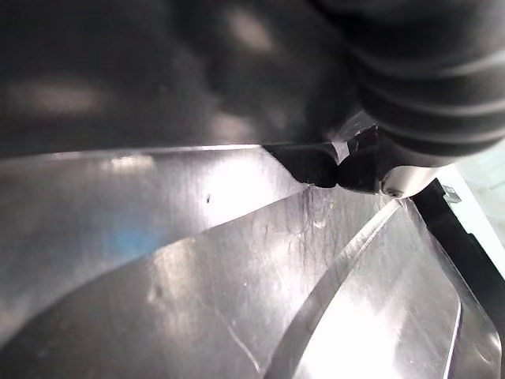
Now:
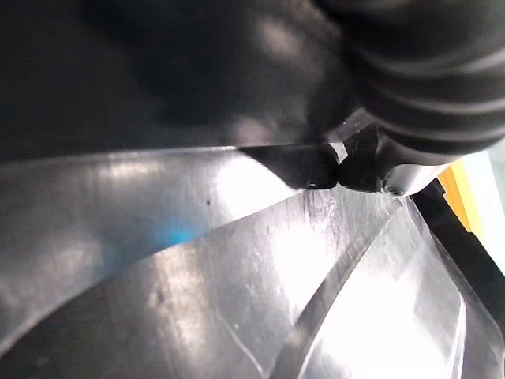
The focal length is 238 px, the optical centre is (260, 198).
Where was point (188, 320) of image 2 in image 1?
moved
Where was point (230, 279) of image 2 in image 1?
moved
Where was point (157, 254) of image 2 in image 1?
moved
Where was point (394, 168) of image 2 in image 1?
on the gripper
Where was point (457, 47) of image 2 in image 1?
on the gripper
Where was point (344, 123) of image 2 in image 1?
on the gripper
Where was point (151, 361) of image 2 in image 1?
moved
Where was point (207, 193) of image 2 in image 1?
moved
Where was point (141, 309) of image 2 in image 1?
moved
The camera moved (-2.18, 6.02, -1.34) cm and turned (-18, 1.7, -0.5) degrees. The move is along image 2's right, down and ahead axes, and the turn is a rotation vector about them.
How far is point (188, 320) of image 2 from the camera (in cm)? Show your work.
In image 1: it moved, so can't triangulate
Estimated depth ≈ 6.1 cm
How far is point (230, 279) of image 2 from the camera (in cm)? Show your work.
In image 1: it moved, so can't triangulate
Estimated depth ≈ 7.3 cm
